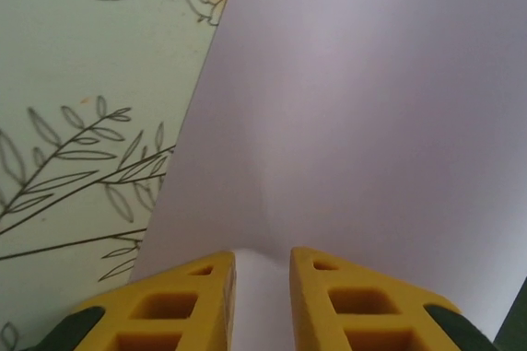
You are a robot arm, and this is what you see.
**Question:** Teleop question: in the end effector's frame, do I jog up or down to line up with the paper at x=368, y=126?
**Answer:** up

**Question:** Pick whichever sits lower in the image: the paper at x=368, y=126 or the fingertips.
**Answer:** the fingertips

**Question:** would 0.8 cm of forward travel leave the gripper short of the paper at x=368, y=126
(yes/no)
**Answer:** yes

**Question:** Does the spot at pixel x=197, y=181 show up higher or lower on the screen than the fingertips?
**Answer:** higher

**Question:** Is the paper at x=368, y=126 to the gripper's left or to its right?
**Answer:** right

